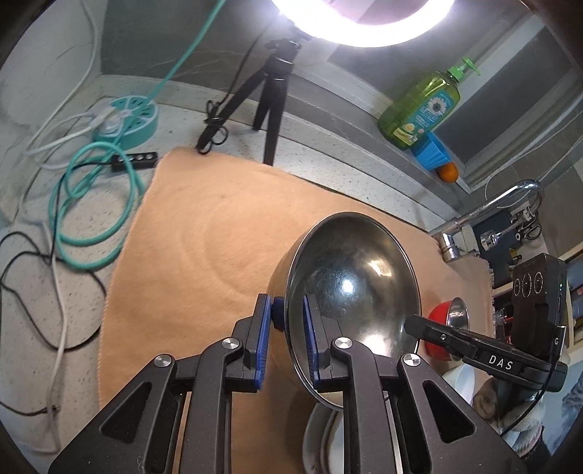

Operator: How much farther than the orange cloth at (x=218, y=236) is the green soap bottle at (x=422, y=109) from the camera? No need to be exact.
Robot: The range offset of the green soap bottle at (x=422, y=109) beyond the orange cloth at (x=218, y=236) is 0.10 m.
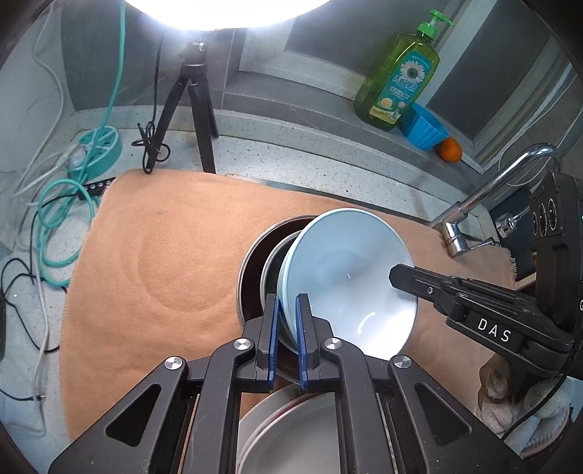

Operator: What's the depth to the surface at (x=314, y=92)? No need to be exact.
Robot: Relative to the camera, the surface at (x=314, y=92) sits at a depth of 0.37 m.
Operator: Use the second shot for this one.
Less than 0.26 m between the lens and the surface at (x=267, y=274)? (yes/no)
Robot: Yes.
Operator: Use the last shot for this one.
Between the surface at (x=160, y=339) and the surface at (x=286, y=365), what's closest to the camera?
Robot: Between the surface at (x=160, y=339) and the surface at (x=286, y=365), the lens is nearest to the surface at (x=286, y=365).
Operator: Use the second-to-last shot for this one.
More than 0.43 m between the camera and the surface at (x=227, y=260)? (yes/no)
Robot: No.
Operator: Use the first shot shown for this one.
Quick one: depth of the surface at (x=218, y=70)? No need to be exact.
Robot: The depth of the surface at (x=218, y=70) is 0.28 m.
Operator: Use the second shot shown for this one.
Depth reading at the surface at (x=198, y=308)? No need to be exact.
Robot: The z-distance from the camera to the surface at (x=198, y=308) is 0.20 m.
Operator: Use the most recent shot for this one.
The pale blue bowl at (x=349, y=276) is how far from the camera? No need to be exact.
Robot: From where the picture was taken, the pale blue bowl at (x=349, y=276) is about 0.17 m away.
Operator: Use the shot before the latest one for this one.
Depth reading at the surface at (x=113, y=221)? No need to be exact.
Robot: Relative to the camera, the surface at (x=113, y=221) sits at a depth of 0.21 m.
